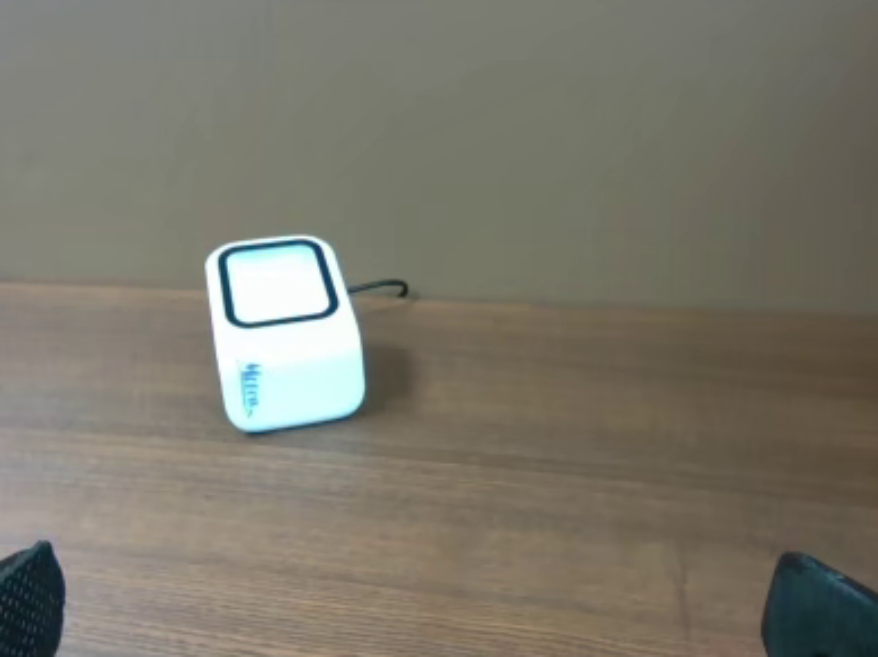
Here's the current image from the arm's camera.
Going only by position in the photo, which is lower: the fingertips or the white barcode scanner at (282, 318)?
the fingertips

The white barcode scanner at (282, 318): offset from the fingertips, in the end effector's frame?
left 0.085 m, down 0.119 m and forward 0.348 m

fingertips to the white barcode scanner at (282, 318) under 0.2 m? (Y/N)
N

